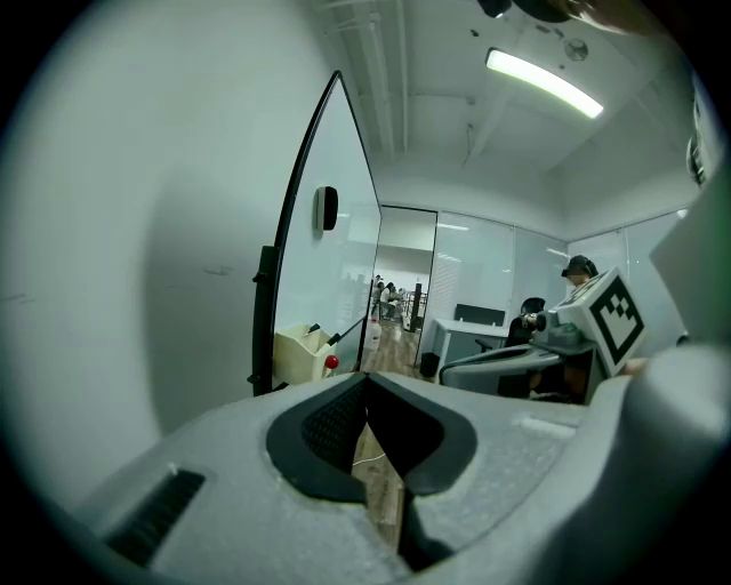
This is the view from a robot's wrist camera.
Q: How far does the point at (x=499, y=296) sit from the point at (x=418, y=177)? [inches]
A: 86.7
Q: camera to the point at (x=353, y=213) longer than camera to the point at (x=246, y=423)?
A: yes
Q: Please give distance of the point at (x=246, y=423) from the point at (x=353, y=213). [inches]
A: 29.9
